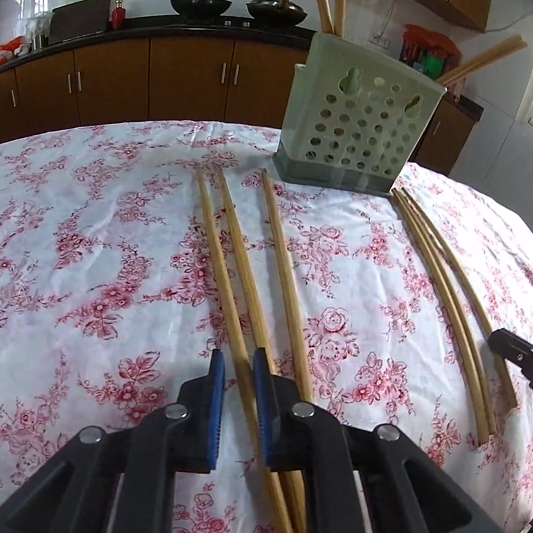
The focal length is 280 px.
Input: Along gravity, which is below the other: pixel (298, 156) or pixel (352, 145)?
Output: pixel (298, 156)
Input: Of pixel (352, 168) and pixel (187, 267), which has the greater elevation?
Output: pixel (352, 168)
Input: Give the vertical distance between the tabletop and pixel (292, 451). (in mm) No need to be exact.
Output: 51 millimeters
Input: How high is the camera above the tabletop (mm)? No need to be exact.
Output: 128 millimeters
